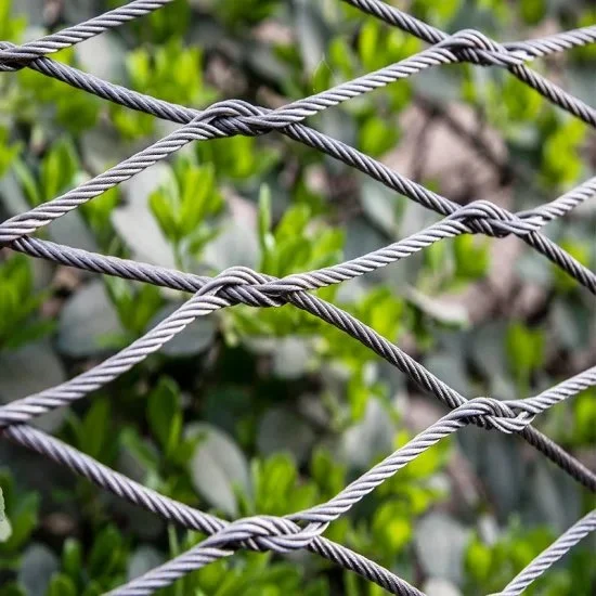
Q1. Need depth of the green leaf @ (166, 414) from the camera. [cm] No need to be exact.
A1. roughly 50 cm

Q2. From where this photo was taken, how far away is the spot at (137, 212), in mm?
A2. roughly 522 mm

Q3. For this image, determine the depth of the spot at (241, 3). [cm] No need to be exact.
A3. roughly 63 cm

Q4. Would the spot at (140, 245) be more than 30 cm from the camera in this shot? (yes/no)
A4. yes

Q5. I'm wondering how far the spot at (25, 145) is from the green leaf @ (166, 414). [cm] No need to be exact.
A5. roughly 15 cm

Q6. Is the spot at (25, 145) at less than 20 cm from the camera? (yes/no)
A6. no

